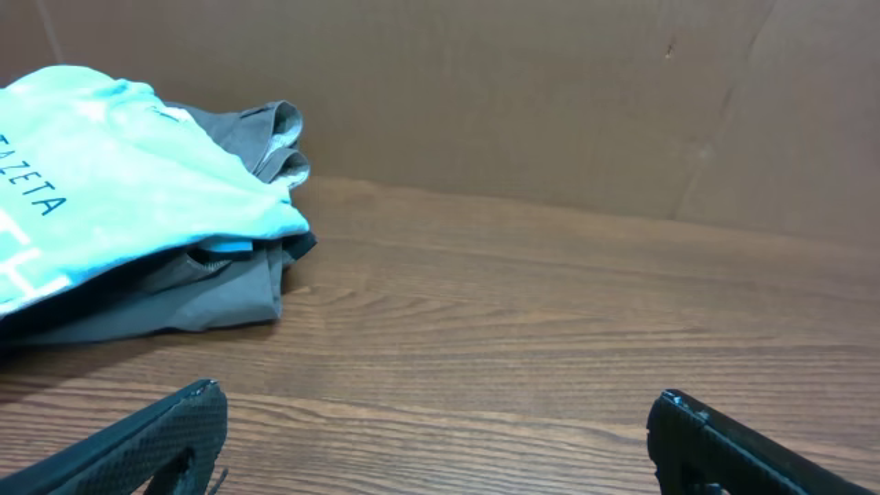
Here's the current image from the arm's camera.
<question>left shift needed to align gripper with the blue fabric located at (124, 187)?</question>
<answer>Yes.</answer>
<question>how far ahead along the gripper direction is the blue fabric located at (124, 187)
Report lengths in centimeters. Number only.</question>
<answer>19.6</answer>
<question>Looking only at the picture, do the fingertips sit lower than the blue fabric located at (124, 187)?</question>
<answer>Yes.</answer>
